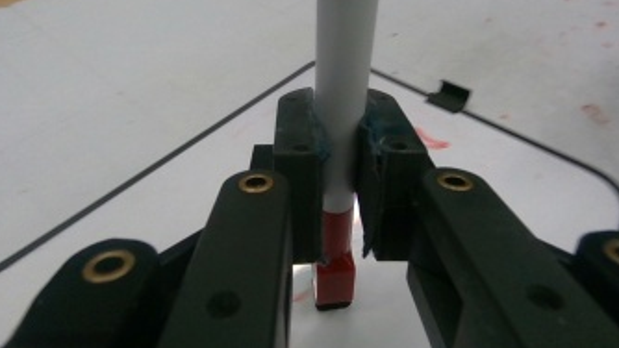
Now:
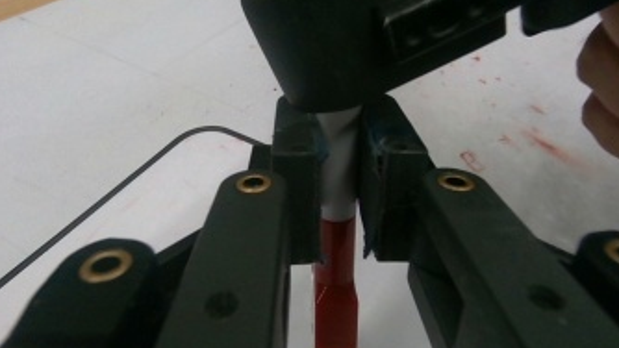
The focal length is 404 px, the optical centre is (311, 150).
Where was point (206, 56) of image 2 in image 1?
hidden
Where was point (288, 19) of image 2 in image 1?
moved
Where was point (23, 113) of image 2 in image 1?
[169, 36]
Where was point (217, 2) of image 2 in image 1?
out of view
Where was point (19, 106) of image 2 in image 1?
[165, 30]
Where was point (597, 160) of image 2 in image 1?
out of view
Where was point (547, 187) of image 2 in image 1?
out of view
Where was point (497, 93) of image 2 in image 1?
out of view
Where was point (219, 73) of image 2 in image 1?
hidden
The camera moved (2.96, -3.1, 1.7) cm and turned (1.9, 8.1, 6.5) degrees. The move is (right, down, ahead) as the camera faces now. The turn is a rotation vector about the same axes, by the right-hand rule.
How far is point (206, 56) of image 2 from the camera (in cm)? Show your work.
Match in image 1: hidden, so can't triangulate
Estimated depth: about 27.2 cm
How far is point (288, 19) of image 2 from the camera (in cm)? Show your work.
Match in image 1: it moved, so can't triangulate
Estimated depth: about 6.6 cm
